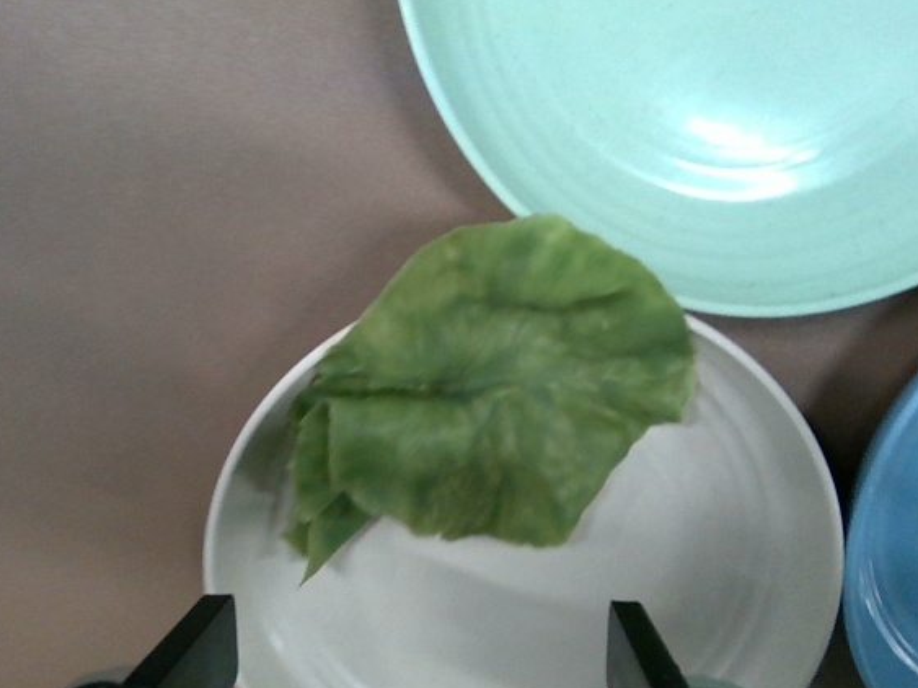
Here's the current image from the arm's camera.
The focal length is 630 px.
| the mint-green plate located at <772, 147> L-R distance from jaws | 97 mm to the right |
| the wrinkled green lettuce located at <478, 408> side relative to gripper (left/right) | right |
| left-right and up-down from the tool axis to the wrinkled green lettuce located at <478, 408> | 15 mm to the right and 55 mm up |
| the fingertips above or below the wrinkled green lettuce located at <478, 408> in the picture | below |
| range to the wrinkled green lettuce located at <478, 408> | 184 mm |
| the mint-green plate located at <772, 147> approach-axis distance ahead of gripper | 23 mm |
